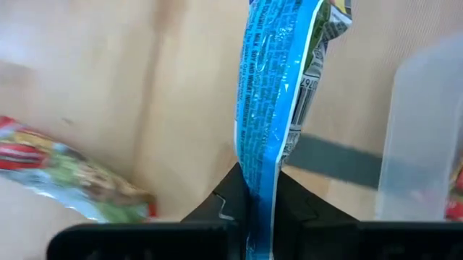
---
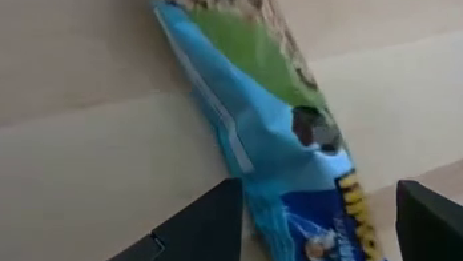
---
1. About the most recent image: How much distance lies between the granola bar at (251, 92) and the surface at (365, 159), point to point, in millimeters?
54
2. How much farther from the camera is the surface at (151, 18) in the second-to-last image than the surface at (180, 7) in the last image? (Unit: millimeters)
68
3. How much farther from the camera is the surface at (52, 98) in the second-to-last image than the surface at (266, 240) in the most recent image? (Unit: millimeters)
46
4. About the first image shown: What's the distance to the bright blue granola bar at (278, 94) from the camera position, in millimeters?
73
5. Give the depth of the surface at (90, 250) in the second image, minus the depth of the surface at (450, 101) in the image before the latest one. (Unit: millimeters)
-62
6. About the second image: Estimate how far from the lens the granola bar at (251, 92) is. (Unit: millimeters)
97
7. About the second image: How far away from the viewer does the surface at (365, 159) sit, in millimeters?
132
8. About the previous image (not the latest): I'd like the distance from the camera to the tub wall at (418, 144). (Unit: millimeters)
173
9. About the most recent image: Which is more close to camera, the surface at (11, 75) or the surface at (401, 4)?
surface at (11, 75)
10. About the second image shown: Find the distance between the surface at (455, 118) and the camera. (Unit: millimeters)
142
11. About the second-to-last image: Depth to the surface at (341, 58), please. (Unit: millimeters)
167
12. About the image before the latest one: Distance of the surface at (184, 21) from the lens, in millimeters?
163
